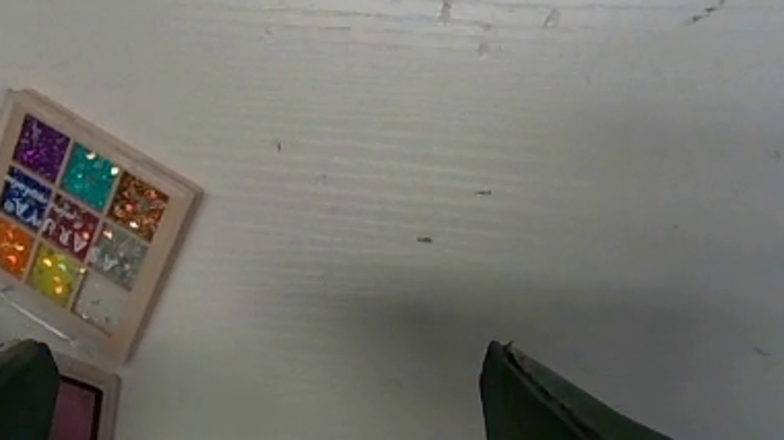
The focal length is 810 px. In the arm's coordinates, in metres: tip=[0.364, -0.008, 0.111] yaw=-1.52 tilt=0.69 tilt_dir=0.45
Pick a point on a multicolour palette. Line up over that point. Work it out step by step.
Multicolour palette: pixel (77, 220)
Where the gripper would land: (383, 245)
Gap right in the picture ≈ -0.101 m
Gap up in the picture ≈ 0.002 m
Picture right, in the arm's axes = (cos(yaw), sin(yaw)) = (cos(-1.52), sin(-1.52)) = (0.051, -0.999)
Picture up, in the arm's axes = (-sin(yaw), cos(yaw)) = (0.999, 0.051)
Move = gap right × picture right + gap up × picture up = -0.101 × (0.051, -0.999) + 0.002 × (0.999, 0.051) = (-0.003, 0.101) m
Target = tip + move = (0.364, -0.008) + (-0.003, 0.101) = (0.361, 0.093) m
Distance to move = √((-0.003)² + 0.101²) = 0.101 m
Lined up before moving (within 0.02 m)? 0.101 ≥ 0.02, so no
